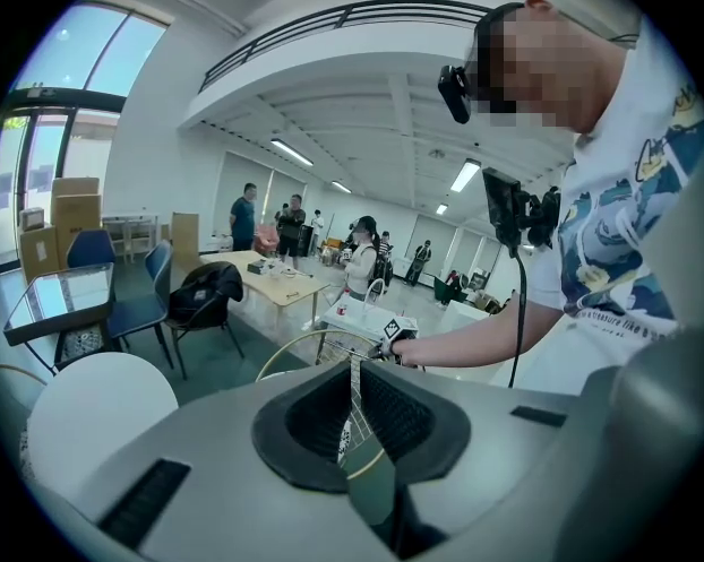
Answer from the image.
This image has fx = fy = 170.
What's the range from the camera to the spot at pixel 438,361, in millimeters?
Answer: 387 millimeters
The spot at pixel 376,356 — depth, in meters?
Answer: 0.543 meters
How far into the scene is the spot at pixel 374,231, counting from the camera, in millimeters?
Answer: 1764 millimeters
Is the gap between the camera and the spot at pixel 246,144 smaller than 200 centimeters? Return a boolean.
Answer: False
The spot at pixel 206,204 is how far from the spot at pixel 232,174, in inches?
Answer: 39.0 inches
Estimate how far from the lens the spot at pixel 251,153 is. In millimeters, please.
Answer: 3488 millimeters
